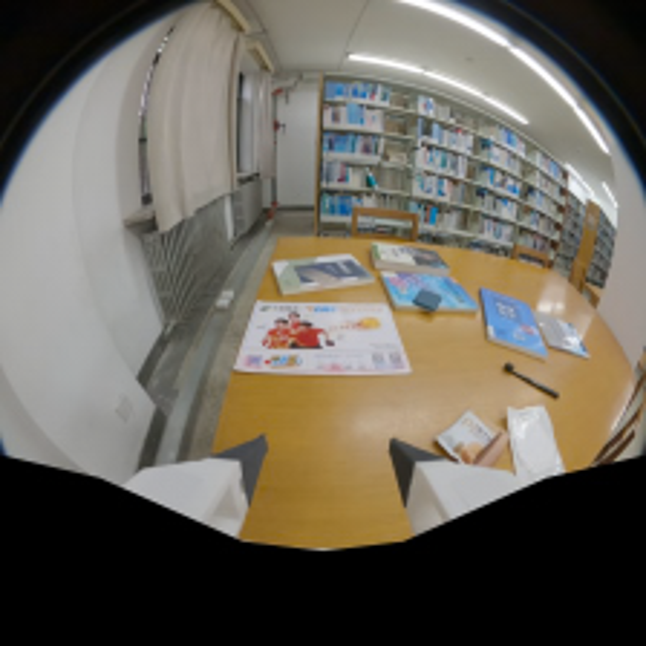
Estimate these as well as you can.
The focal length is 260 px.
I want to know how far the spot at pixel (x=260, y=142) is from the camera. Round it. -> 311 cm.
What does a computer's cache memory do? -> It keeps frequently used data close at hand so the processor can get to it quickly.
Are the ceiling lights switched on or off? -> Switched on
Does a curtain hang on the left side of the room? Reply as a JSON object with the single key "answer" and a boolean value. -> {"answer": true}
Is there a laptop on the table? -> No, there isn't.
